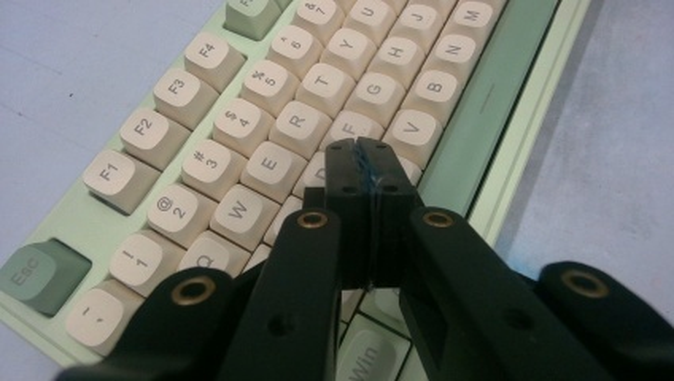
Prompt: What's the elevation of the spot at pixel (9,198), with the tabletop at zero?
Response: Approximately 0.0cm.

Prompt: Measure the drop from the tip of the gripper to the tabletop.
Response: Approximately 3.5cm.

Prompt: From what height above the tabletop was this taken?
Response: Approximately 13.2cm.

